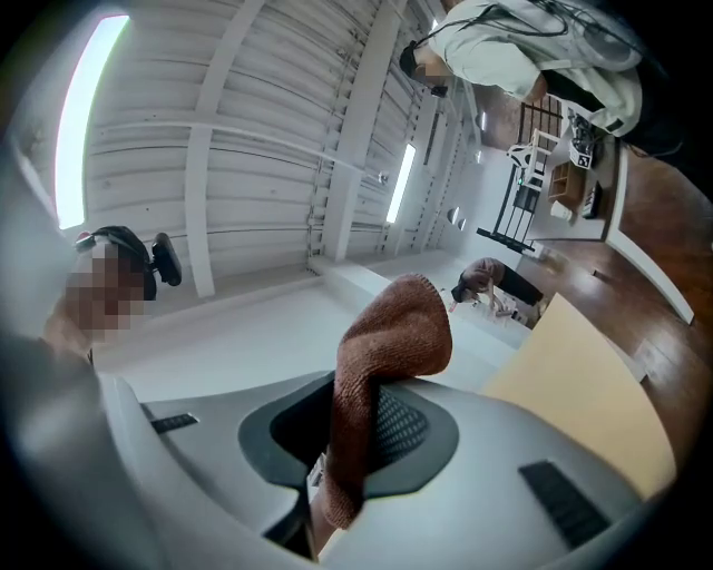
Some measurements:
Prompt: Estimate how far from the lens the spot at [362, 229] is. (Unit: centimeters) Tell me briefly.
Response: The spot at [362, 229] sits 298 cm from the camera.

Prompt: closest to cam between the spot at [462, 346] and the spot at [352, 129]? Use a full sentence.
Response: Measured from the camera, the closer of the spot at [462, 346] and the spot at [352, 129] is the spot at [462, 346].

Prompt: The spot at [314, 224] and the spot at [320, 310]: which of them is farther from the lens? Use a full sentence.
Response: Between the spot at [320, 310] and the spot at [314, 224], the one that lies farther from the camera is the spot at [314, 224].

Prompt: Which is the far one, the spot at [282, 190] or the spot at [294, 226]? Use a full sentence.
Response: Ranking the spot at [282, 190] and the spot at [294, 226] by depth, the farther comes out as the spot at [294, 226].

